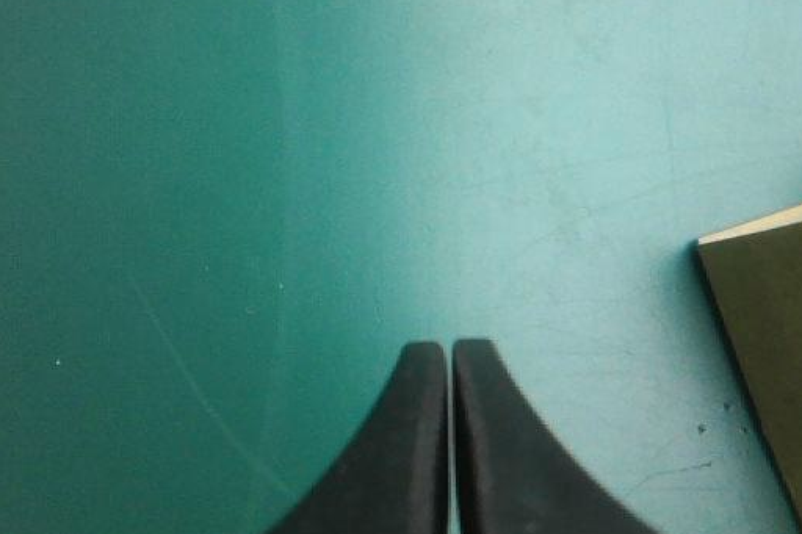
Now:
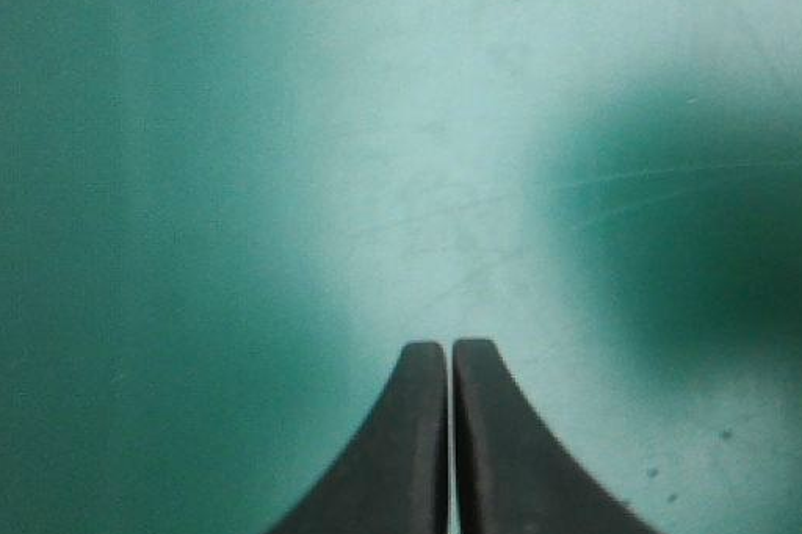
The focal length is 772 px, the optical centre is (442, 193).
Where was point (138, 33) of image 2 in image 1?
[291, 25]
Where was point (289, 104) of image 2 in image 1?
[408, 81]
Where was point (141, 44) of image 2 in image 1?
[293, 33]
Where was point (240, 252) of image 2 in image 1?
[367, 200]
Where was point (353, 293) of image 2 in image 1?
[458, 237]
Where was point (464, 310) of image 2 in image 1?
[553, 256]
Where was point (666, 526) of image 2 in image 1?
[736, 455]
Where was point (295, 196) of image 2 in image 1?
[412, 156]
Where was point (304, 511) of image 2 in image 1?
on the gripper
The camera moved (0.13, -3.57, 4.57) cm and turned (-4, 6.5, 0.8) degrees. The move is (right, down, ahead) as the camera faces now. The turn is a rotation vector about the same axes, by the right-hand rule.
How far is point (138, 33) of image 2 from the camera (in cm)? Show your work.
In image 1: (291, 25)
Lens distortion: small
With the camera's turn undone = (291, 25) rotated by (4, -6.5, -0.8) degrees = (191, -36)
Shift in y = -36 - 33 = -69 px
Pixels from centre = -36 - 193 = -229 px
Depth = (focal length * move down - pixels from centre * move ahead) / shift = (772 * (-3.57) - (-229) * 4.57) / (-69) = (-2756.04 - (-1046.53)) / (-69) = -1709.51 / (-69) = 24.8 cm
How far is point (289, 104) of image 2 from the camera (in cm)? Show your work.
In image 1: (408, 81)
Lens distortion: small
With the camera's turn undone = (408, 81) rotated by (4, -6.5, -0.8) degrees = (316, 25)
Shift in y = 25 - 104 = -79 px
Pixels from centre = 25 - 193 = -168 px
Depth = (focal length * move down - pixels from centre * move ahead) / shift = (772 * (-3.57) - (-168) * 4.57) / (-79) = (-2756.04 - (-767.76)) / (-79) = -1988.28 / (-79) = 25.2 cm
